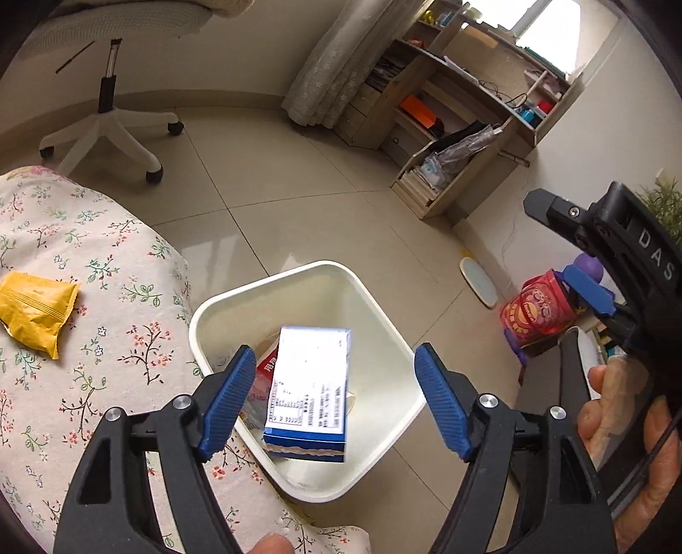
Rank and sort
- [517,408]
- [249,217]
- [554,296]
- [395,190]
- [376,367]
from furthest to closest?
[395,190] → [554,296] → [517,408] → [249,217] → [376,367]

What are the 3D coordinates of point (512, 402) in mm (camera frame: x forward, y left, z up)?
(806, -717, -485)

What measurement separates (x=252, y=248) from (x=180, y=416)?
61.2 centimetres

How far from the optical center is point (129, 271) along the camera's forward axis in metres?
0.200

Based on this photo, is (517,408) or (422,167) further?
(422,167)

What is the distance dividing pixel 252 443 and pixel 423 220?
1.247m

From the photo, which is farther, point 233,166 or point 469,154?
point 469,154

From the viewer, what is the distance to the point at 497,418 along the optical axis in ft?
0.198

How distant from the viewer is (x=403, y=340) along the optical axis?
321mm

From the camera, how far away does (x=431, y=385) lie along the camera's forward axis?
0.297 ft

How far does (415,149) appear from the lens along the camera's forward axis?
4.775 ft

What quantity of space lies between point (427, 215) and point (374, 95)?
70.6 centimetres

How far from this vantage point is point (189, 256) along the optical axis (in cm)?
53.2

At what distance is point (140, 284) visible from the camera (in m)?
0.201

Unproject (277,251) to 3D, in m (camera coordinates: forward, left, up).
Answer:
(0.674, 0.151, 0.082)

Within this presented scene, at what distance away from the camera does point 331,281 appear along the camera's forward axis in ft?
1.142

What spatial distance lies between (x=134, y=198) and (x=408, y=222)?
3.462ft

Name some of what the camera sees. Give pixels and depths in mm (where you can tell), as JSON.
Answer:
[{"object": "white trash bin", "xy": [377, 355], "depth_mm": 350}, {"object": "floral tablecloth", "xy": [106, 341]}, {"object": "yellow packet", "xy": [34, 307]}]
